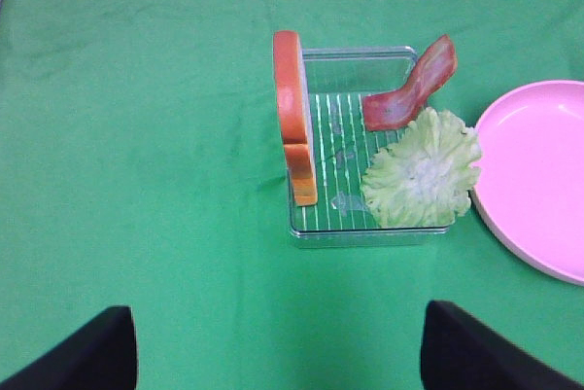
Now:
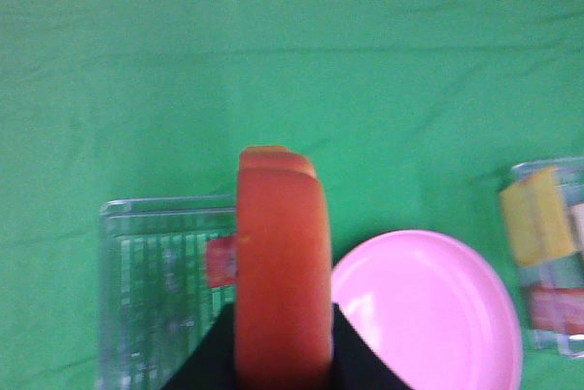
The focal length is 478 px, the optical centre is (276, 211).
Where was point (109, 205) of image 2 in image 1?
hidden
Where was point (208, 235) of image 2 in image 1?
[363, 95]
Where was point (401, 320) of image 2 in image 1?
[557, 166]
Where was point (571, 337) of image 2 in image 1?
out of view
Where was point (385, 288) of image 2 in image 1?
[537, 139]
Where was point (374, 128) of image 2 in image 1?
[519, 13]
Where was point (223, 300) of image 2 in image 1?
[378, 143]
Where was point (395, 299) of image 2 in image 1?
[550, 148]
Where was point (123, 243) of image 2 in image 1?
hidden
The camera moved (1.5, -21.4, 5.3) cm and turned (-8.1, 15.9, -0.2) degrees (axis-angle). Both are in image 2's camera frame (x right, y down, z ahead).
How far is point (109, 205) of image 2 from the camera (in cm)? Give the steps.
Match in image 1: hidden, so can't triangulate
Estimated depth ≈ 41.4 cm
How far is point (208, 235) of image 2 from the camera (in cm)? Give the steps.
Match in image 1: (363, 95)
Lens distortion: small
Corrected for the turn = (363, 95) rotated by (8.1, -15.9, 0.2) degrees = (230, 22)
Disparity in y = 22 - 235 = -213 px
Pixels from centre = 22 - 211 = -189 px
Depth = (focal length × move down - pixels from centre × move ahead) / disparity = (478 × (-21.4) - (-189) × 5.3) / (-213) = (-10229.2 - (-1001.7)) / (-213) = -9227.5 / (-213) = 43.3 cm
